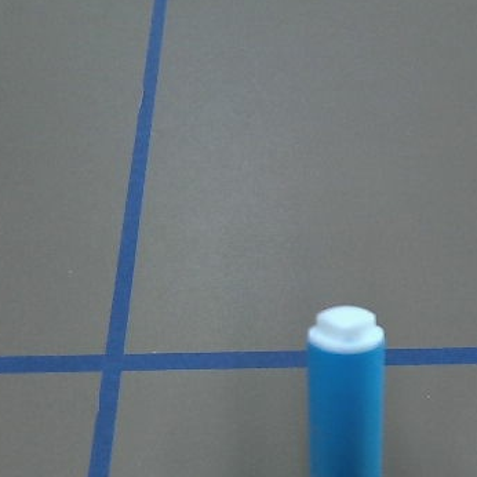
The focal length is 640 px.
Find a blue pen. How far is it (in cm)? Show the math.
Pixel: (348, 346)
Edge pixels: (310, 474), (379, 474)
Size in the image = 379 − 310 = 69 px
Physical size ≈ 1.6 cm
Distance from the camera = focal length × physical size / size in the image = 640 × 1.6 / 69 = 14.8 cm
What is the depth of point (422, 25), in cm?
49.8
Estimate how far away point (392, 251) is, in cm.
38.4
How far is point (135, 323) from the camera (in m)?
0.354
